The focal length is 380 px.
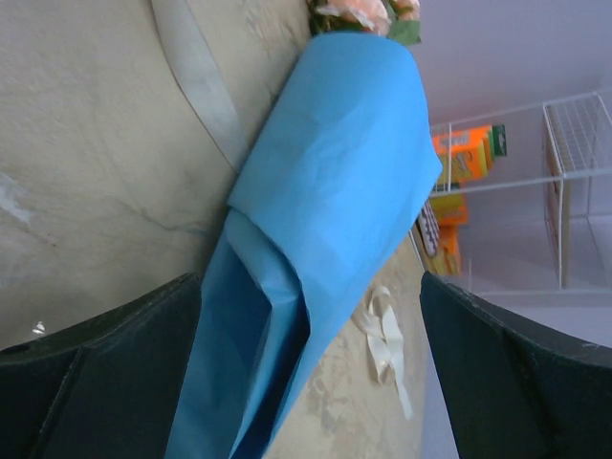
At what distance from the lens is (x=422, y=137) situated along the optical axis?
1.069 feet

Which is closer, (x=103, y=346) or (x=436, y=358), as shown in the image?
(x=103, y=346)

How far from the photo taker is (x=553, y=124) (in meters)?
0.644

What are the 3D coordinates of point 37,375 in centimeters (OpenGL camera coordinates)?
(-4.5, -2.3, -6.1)

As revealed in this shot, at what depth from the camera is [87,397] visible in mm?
74

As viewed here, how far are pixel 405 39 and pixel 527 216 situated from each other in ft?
1.928

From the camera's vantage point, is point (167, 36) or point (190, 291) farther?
point (167, 36)

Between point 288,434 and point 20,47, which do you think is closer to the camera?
point 20,47

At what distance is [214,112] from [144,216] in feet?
0.298

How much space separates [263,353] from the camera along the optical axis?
0.160m

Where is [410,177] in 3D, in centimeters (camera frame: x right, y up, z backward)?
(7.5, 4.5, -29.0)

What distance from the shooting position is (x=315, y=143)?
0.219m

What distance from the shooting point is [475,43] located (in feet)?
2.138

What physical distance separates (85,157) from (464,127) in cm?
70.4

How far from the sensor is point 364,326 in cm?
45.7

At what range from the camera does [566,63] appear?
2.129ft

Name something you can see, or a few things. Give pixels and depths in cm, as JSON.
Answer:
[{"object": "blue paper", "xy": [316, 220], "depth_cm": 19.3}]
